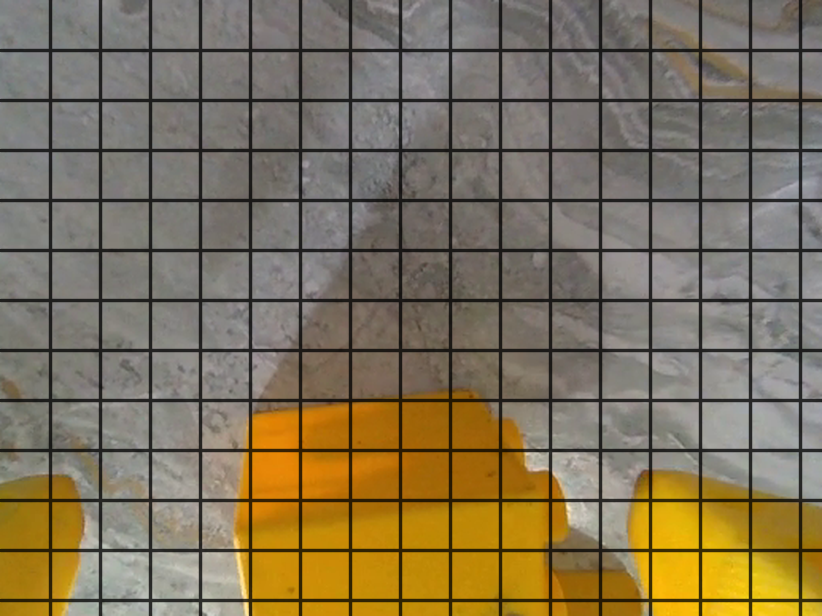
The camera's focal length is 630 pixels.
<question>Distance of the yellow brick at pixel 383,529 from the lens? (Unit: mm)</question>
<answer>76 mm.</answer>
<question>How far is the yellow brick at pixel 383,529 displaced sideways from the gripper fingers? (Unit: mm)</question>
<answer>4 mm to the right.</answer>
